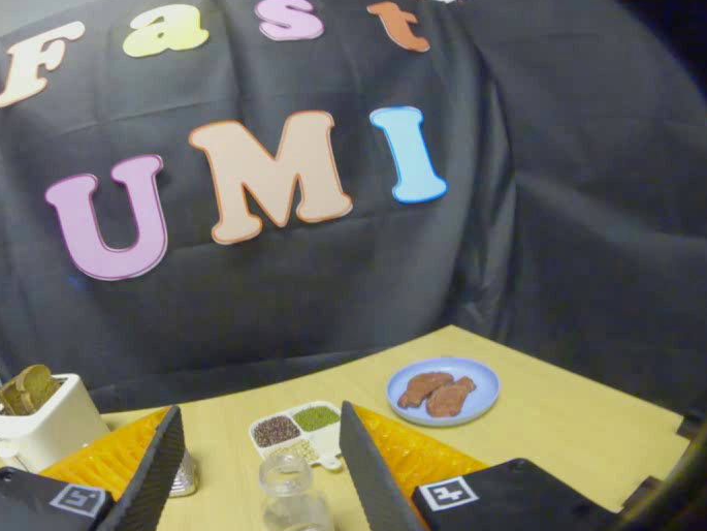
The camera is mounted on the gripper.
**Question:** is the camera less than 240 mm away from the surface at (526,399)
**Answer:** no

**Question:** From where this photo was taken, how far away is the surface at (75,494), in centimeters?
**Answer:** ~4.3 cm

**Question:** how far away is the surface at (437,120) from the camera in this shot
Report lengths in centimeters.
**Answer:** ~91.9 cm

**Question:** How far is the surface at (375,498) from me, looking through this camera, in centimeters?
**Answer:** ~8.6 cm

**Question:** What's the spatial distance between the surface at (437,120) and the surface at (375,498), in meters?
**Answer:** ~1.047 m

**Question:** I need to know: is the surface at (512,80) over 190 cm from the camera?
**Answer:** no

